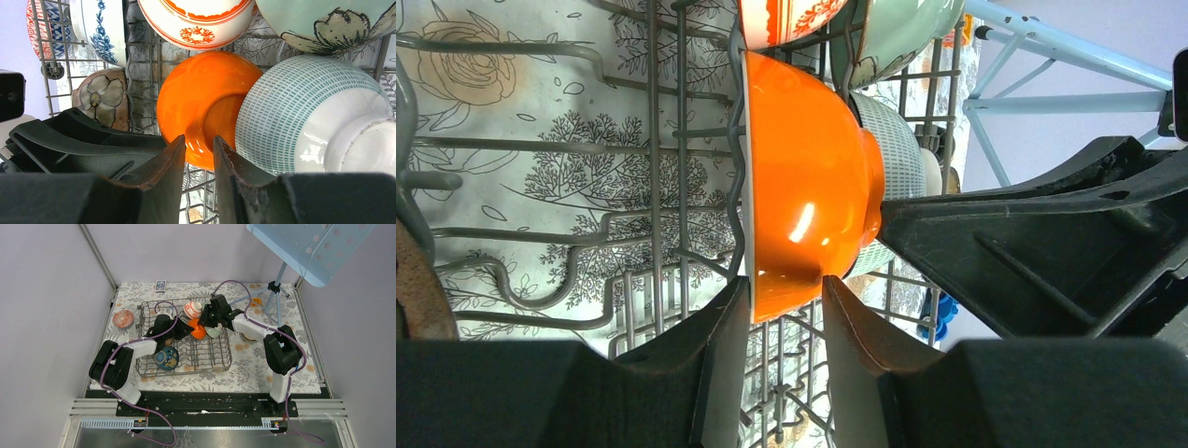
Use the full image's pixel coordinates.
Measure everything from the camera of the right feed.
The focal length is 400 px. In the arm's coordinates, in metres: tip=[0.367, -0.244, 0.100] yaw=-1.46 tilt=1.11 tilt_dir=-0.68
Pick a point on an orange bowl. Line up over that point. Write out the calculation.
Orange bowl: pixel (807, 177)
Spot straight below the gripper: (788, 278)
Gap right in the picture ≈ 0.003 m
Gap up in the picture ≈ 0.037 m
Picture right, in the arm's axes = (cos(yaw), sin(yaw)) = (cos(-1.46), sin(-1.46)) = (0.111, -0.994)
Picture up, in the arm's axes = (-sin(yaw), cos(yaw)) = (0.994, 0.111)
Move = gap right · picture right + gap up · picture up = 0.003 · (0.111, -0.994) + 0.037 · (0.994, 0.111) = (0.037, 0.001) m
Target = tip + move = (0.367, -0.244) + (0.037, 0.001) = (0.404, -0.243) m
Length of the move = √(0.037² + 0.001²) = 0.037 m
Lined up already (within 0.02 m)? 0.037 ≥ 0.02, so no
